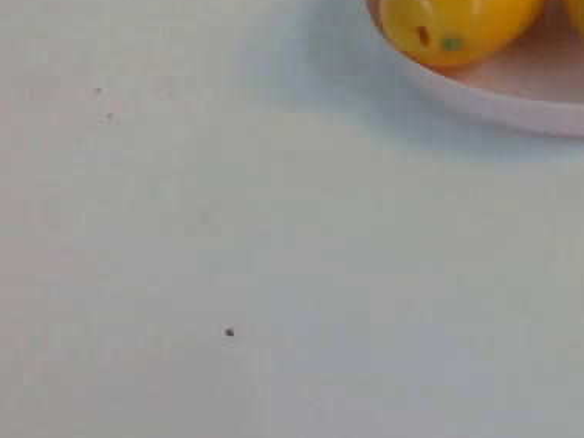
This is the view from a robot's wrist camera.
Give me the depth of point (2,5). 46.4 centimetres
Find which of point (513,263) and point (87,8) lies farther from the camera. point (87,8)
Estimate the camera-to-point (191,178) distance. 34.4 centimetres
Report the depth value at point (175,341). 28.6 centimetres
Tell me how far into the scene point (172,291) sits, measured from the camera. 30.2 centimetres
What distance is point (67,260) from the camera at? 32.0 centimetres
